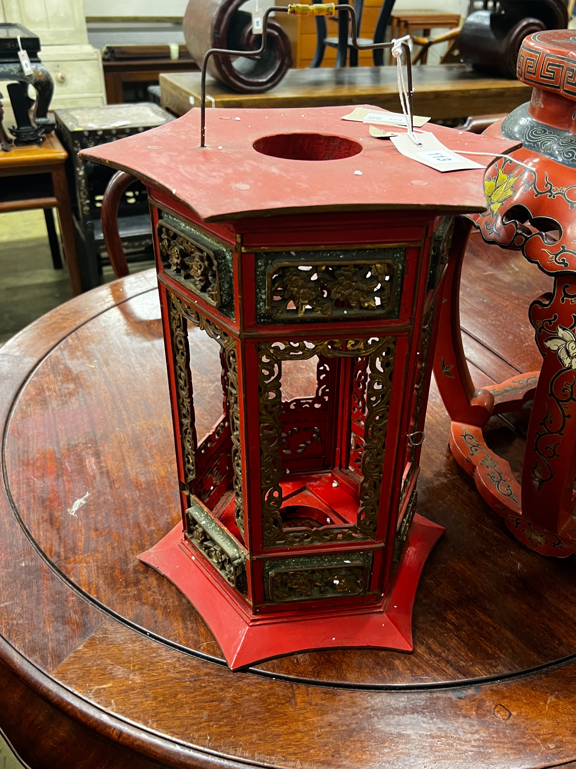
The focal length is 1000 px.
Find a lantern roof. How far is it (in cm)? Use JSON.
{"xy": [289, 178], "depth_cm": 70.7}
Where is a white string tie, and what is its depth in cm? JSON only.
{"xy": [403, 86], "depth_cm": 81.7}
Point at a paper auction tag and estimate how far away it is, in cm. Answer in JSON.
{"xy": [432, 153], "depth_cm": 76.4}
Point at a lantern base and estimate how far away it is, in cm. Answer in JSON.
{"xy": [302, 622], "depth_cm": 85.8}
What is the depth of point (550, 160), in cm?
85.3
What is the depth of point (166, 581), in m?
0.907
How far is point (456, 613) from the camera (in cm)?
88.2
